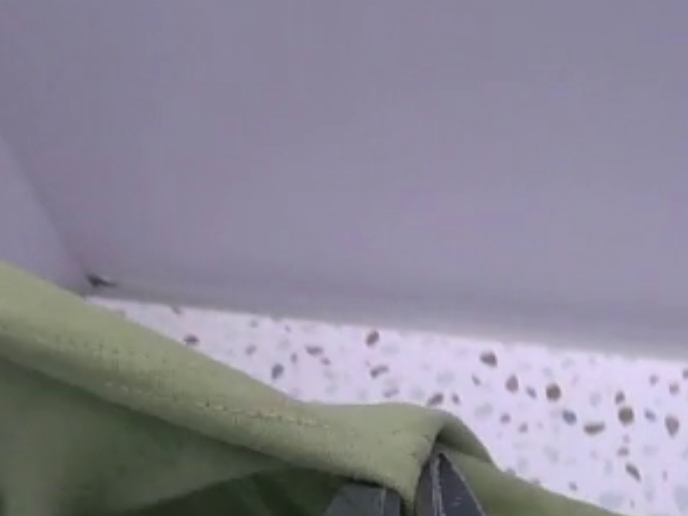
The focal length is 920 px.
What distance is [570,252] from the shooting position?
2.699 ft

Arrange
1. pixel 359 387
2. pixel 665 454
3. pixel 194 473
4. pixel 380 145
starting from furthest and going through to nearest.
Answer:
pixel 359 387
pixel 380 145
pixel 665 454
pixel 194 473

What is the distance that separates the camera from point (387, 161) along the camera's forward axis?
0.840m

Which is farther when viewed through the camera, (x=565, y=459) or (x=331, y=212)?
(x=331, y=212)

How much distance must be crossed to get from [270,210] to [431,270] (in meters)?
0.174

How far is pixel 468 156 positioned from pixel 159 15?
29.5 centimetres

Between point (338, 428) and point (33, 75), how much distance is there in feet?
2.941

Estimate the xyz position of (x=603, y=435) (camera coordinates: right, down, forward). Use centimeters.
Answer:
(22.6, 15.5, 77.4)

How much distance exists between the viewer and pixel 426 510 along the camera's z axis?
11.1 cm

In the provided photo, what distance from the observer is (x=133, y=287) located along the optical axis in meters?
1.114

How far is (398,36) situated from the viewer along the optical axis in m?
0.748

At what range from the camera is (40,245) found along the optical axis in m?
1.102

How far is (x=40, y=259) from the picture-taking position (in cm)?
110.2

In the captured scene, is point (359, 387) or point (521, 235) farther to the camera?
point (359, 387)

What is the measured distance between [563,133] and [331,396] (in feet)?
1.107

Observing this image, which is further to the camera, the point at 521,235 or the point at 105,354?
the point at 521,235

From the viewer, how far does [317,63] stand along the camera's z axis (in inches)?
31.42

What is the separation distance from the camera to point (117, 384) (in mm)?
144

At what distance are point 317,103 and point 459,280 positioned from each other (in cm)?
22.1

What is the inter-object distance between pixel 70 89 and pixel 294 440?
871mm

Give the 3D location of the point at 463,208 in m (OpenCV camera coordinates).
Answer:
(0.110, -0.044, 0.840)

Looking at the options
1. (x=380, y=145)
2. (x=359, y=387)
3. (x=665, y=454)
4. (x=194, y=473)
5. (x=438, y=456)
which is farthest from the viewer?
(x=359, y=387)

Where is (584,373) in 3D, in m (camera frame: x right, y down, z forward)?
(0.223, 0.107, 0.830)
